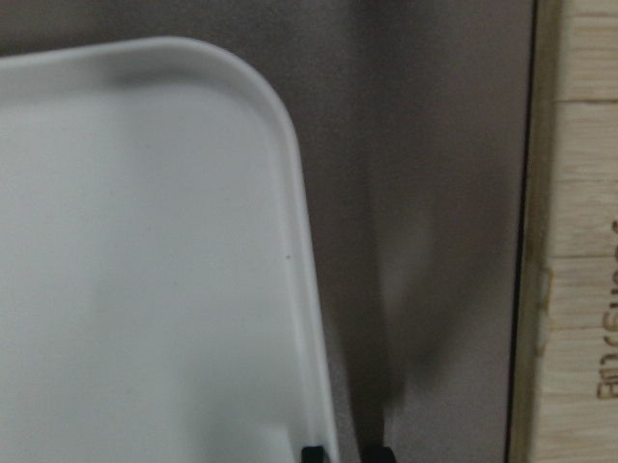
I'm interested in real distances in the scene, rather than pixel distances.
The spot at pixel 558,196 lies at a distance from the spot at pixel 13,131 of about 0.164 m.
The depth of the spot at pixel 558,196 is 0.130 m.
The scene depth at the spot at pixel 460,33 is 0.137 m.
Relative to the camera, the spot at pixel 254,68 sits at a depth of 0.135 m.
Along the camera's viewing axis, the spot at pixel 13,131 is 0.136 m out.
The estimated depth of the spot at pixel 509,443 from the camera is 0.160 m.
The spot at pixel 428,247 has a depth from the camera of 0.147 m.
